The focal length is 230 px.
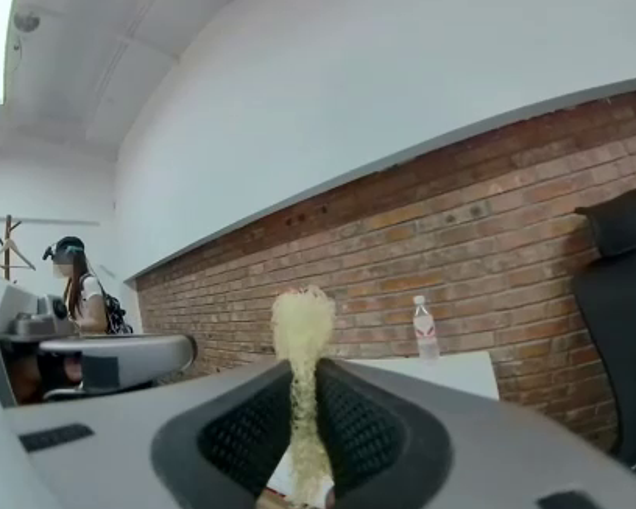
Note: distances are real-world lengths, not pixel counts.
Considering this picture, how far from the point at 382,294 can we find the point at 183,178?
1.338 metres

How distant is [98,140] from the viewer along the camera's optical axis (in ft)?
6.691

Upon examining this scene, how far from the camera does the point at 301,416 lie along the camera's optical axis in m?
0.101

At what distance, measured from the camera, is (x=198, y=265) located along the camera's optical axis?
1.472m

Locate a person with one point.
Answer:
(77, 290)

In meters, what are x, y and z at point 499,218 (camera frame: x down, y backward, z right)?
(-0.106, -0.626, 0.559)

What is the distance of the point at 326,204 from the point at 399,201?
29.4 cm

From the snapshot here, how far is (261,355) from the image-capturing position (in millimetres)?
1170

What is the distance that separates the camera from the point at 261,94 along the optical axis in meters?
0.940

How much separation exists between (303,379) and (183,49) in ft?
8.182

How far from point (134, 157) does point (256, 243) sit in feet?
6.460

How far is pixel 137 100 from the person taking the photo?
1.755m

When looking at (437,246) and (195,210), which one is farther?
(195,210)

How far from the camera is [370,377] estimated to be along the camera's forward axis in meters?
0.086

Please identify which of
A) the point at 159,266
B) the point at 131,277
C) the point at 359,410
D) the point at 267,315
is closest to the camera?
the point at 359,410

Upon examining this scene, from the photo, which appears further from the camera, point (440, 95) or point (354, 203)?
point (354, 203)

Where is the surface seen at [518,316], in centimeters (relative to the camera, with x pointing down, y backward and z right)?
(19.6, -60.0, 61.7)

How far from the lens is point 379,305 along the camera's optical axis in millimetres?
839
